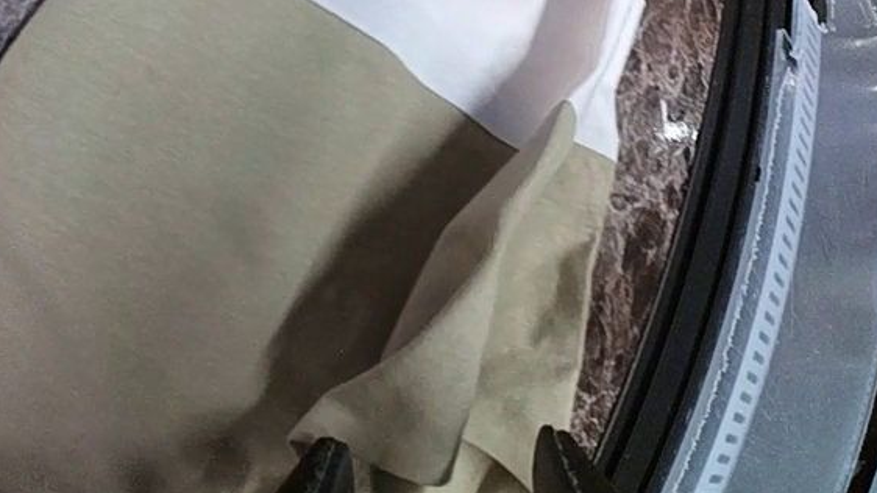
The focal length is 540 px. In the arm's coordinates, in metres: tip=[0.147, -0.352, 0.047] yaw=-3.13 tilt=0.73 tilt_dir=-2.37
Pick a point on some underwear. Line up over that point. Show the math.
Underwear: at (227, 234)
Spot straight below the gripper: (428, 448)
Offset right in the picture ≈ -0.033 m
Offset up in the picture ≈ 0.042 m
Picture right, in the arm's axes = (cos(yaw), sin(yaw)) = (cos(-3.13), sin(-3.13)) = (-1.000, -0.012)
Picture up, in the arm's axes = (-sin(yaw), cos(yaw)) = (0.012, -1.000)
Move = offset right × picture right + offset up × picture up = -0.033 × (-1.000, -0.012) + 0.042 × (0.012, -1.000) = (0.034, -0.042) m
Goal = tip + move = (0.147, -0.352) + (0.034, -0.042) = (0.181, -0.394) m
Length of the move = √(0.034² + (-0.042)²) = 0.054 m
Already lined up (within 0.02 m)? 0.054 ≥ 0.02, so no
